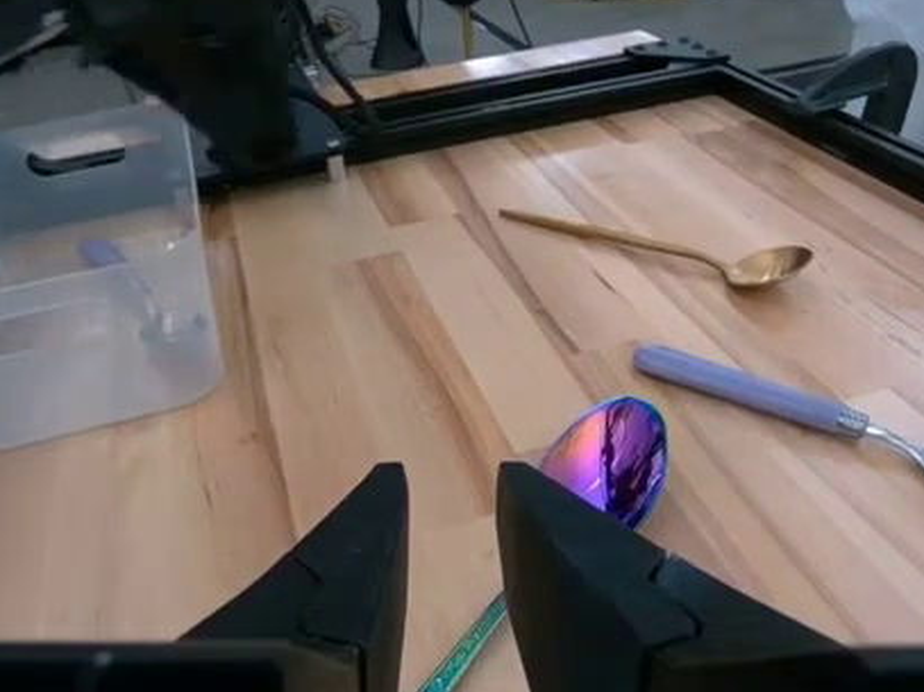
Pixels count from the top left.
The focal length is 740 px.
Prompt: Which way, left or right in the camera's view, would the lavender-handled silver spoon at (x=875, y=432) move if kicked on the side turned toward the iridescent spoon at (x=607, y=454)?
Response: right

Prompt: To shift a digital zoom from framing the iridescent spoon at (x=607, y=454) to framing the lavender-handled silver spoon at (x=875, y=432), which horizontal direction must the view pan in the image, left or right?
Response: right

